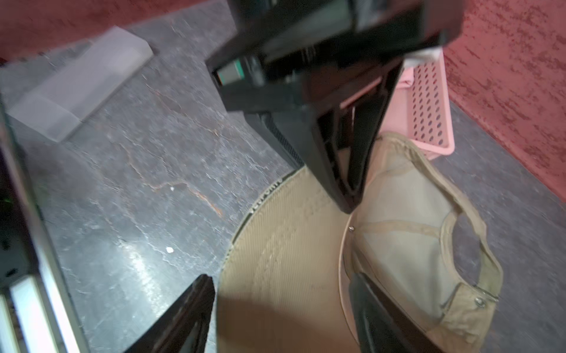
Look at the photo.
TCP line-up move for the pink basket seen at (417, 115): 25.1 cm to the right, 1.3 cm up
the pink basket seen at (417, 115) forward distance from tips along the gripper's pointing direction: 30.9 cm
